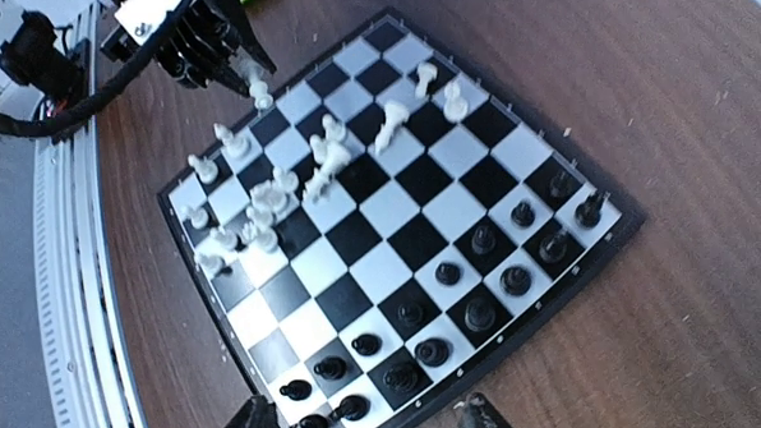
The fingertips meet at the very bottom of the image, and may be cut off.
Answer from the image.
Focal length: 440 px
Which is nearer the gripper, the tiny turned white chessmen at pixel (427, 72) or the black chessmen at pixel (433, 351)?
=> the black chessmen
The white pawn at pixel (456, 109) — how far ahead of the fingertips along the approach axis?
=> 10 inches
What lateral and vertical jog brings the TCP onto the line toward the white pawn at pixel (456, 109)?
=> right: 3 inches, then up: 1 inch
What is the separation between the fingertips and the board at pixel (350, 268)?
=> 8 inches
